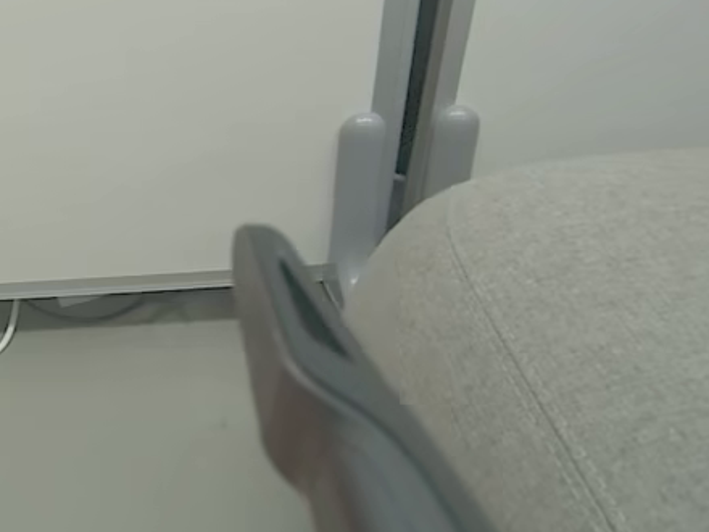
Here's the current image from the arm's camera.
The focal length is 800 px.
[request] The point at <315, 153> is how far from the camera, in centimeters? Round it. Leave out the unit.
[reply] 74
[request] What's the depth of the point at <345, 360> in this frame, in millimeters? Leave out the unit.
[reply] 87
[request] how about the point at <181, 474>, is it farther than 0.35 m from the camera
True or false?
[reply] True.
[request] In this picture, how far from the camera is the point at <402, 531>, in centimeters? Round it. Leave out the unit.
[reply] 7
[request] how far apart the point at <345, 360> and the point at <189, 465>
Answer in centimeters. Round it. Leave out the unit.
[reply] 65
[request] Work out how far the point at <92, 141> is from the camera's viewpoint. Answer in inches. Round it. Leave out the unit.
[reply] 26
